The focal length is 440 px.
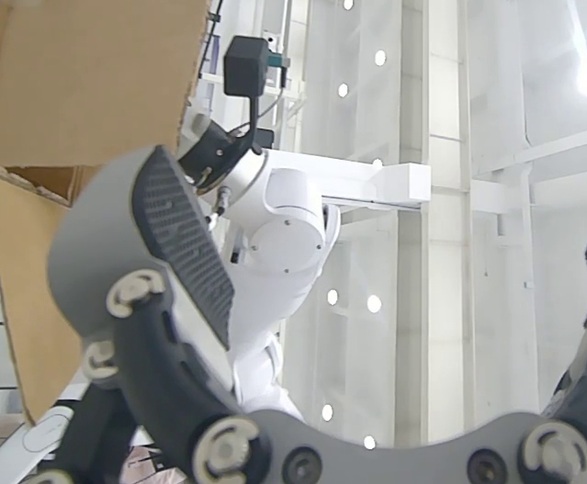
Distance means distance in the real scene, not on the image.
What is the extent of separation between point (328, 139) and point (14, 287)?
630.4 centimetres

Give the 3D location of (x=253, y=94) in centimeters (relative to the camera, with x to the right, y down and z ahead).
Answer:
(-3.3, -12.0, 35.8)

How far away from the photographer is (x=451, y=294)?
15.423 feet

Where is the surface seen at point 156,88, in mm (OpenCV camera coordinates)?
(-52, -58, 171)

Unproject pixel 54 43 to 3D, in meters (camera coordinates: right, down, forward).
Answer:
(-0.103, -0.085, 0.198)

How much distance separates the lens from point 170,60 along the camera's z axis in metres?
0.168

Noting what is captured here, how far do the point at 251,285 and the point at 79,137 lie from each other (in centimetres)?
31.6

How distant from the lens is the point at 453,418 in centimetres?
468.4

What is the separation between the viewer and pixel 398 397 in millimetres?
5210

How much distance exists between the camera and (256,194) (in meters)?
0.436

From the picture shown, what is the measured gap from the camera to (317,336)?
21.234ft

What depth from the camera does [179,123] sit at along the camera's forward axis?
16.5 cm

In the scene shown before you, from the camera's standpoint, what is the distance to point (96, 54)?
18.7cm

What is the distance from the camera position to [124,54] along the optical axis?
0.590 ft
